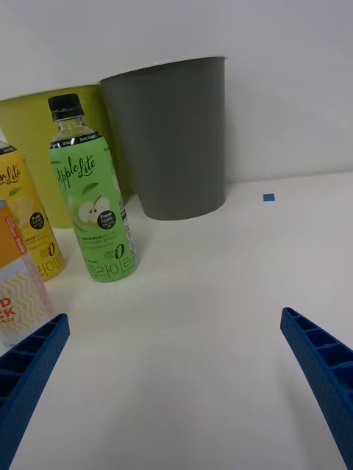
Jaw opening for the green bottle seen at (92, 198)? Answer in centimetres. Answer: 6.1 centimeters
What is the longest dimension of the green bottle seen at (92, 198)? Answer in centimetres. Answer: 20.4 centimeters
